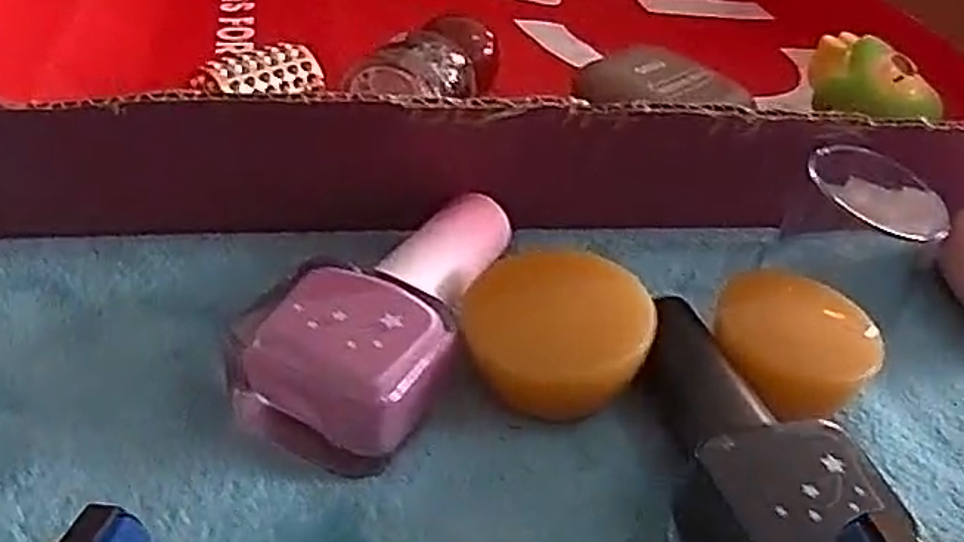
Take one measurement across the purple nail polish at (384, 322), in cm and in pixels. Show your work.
True span ≈ 3.3 cm
Opposite edges: (289, 278), (452, 355)
Span in the image = sqrt((452 - 289)^2 + (355 - 278)^2) = 180 px
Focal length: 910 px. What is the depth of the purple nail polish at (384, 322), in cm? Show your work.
Distance from the camera = focal length * true span / span in the image = 910 * 3.3 / 180 = 16.7 cm
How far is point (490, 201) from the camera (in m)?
0.207
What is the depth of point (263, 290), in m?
0.192
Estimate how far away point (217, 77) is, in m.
0.214
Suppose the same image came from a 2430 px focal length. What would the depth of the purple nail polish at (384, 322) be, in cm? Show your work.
Distance from the camera = focal length * true span / span in the image = 2430 * 3.3 / 180 = 44.5 cm
